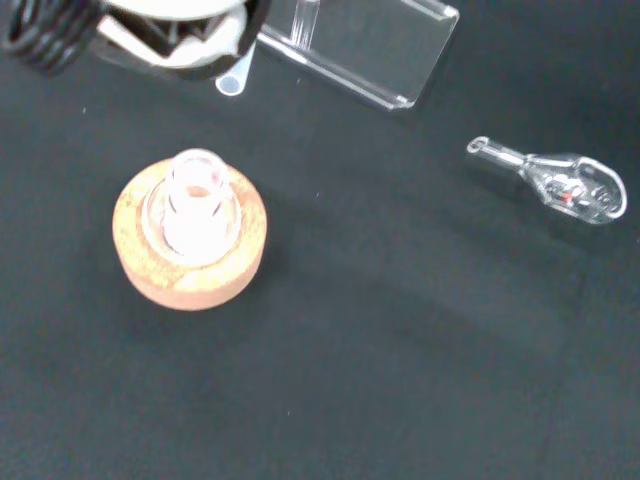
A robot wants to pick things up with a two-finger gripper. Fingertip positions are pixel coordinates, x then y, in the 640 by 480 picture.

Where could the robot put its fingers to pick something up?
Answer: [[114, 167], [264, 251]]

